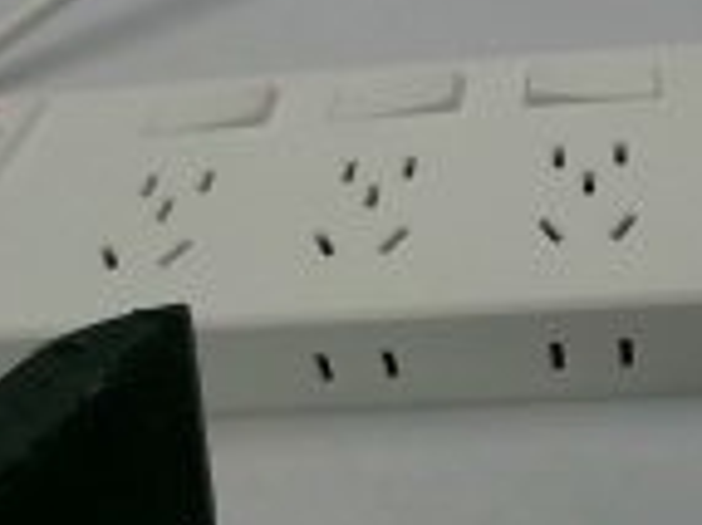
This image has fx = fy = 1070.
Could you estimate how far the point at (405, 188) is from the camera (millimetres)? 217 millimetres
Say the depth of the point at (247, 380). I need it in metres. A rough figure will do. 0.21 metres
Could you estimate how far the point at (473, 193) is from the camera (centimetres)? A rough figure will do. 21 centimetres
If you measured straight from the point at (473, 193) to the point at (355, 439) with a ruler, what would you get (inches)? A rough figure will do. 2 inches
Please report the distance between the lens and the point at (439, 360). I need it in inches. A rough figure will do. 8 inches
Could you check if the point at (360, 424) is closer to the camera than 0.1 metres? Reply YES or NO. NO
